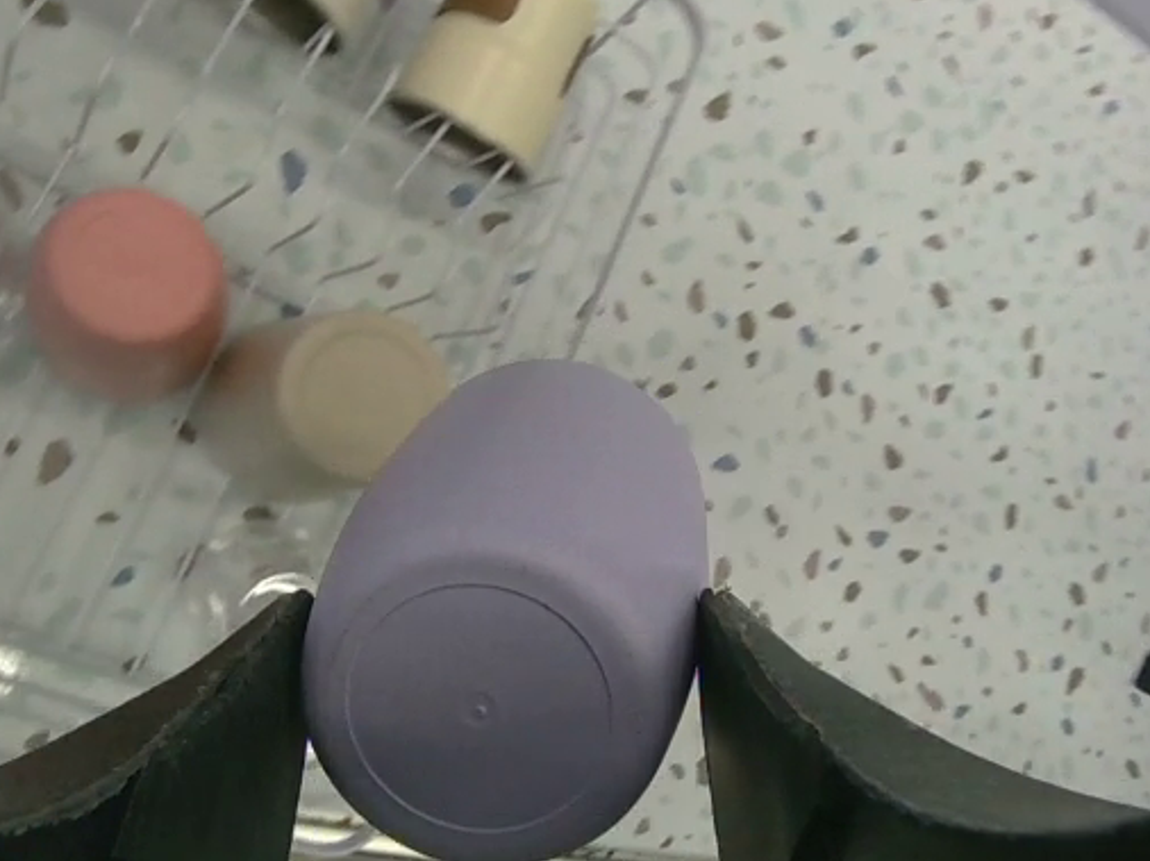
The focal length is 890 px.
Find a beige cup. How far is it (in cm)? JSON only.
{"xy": [507, 44], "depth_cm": 37.8}
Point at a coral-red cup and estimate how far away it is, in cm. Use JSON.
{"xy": [128, 276], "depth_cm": 28.8}
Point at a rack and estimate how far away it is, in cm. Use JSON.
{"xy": [37, 548], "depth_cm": 38.6}
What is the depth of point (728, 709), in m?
0.116
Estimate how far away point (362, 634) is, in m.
0.117
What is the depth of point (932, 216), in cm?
63.4
